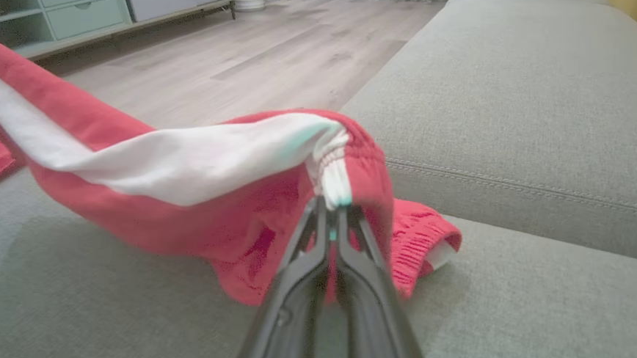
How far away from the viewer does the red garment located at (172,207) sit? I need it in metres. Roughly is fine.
0.14m.

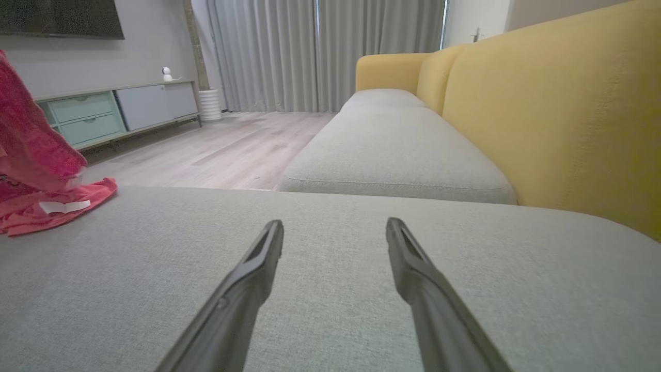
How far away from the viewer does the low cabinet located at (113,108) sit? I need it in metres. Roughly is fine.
1.91m.

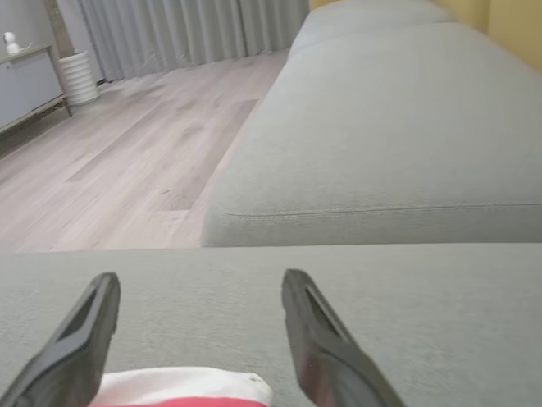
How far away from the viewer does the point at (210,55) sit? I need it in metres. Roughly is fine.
3.70m.

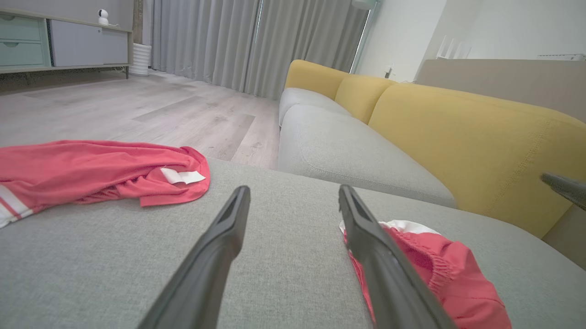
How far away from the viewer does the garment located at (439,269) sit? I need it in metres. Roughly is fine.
0.20m.

